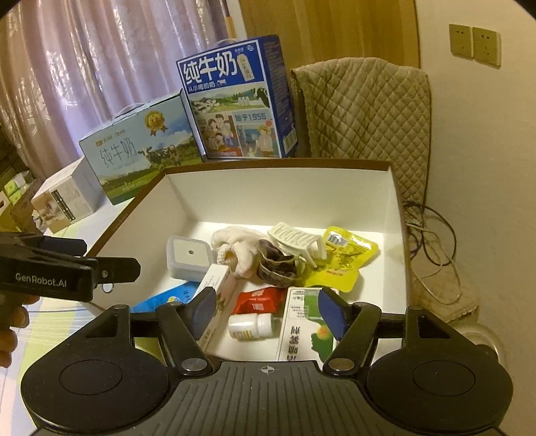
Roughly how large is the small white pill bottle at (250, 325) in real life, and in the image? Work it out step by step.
Real size ~ 5.0 cm
Endpoints: (227, 326), (273, 325)
Apparent size = sqrt((273 - 227)**2 + (326 - 325)**2) = 46 px
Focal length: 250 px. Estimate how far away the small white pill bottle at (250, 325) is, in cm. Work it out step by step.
Distance from the camera = focal length * real size / apparent size = 250 * 5.0 / 46 = 27.2 cm
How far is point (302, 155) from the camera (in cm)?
64.8
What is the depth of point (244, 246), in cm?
30.5
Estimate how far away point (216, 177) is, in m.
0.358
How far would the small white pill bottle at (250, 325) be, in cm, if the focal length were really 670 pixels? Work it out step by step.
Distance from the camera = focal length * real size / apparent size = 670 * 5.0 / 46 = 72.8 cm
